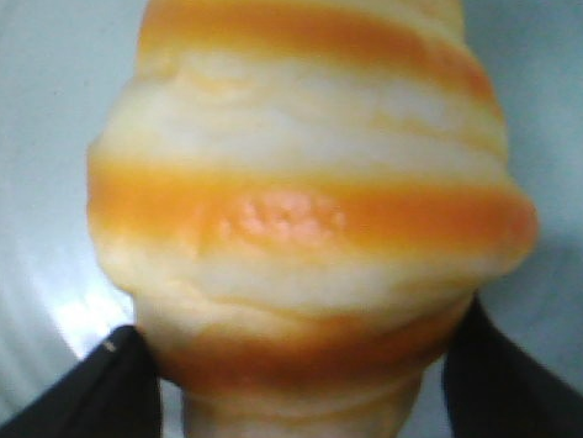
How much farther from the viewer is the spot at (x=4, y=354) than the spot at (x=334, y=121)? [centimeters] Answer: 5.3
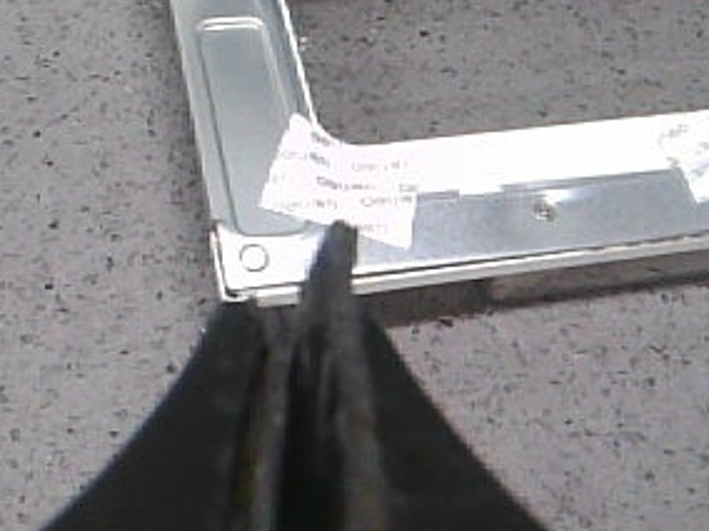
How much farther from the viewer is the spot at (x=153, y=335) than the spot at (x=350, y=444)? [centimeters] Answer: 22.0
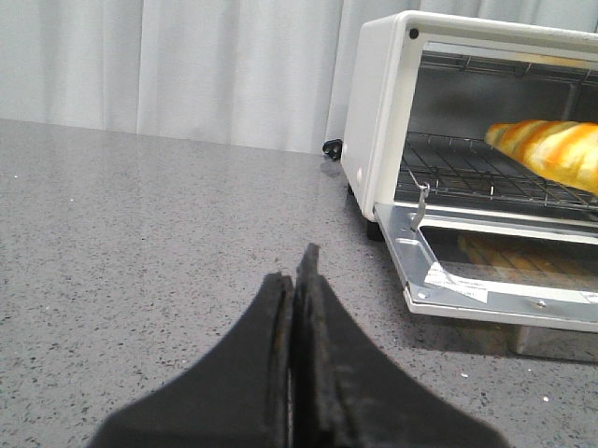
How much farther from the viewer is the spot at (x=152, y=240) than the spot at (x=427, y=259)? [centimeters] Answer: 6.8
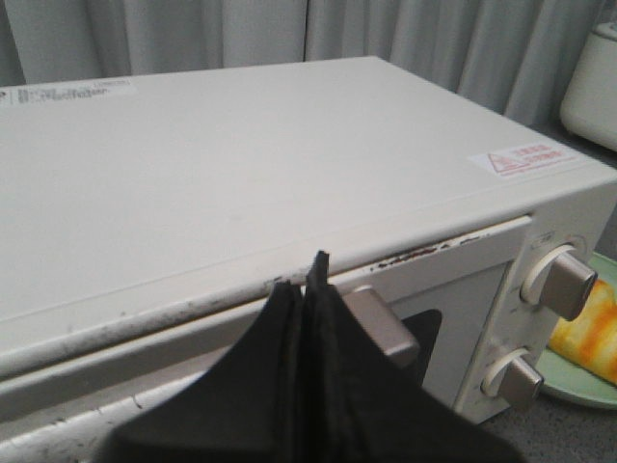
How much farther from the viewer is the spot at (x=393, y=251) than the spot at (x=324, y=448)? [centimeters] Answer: 9.5
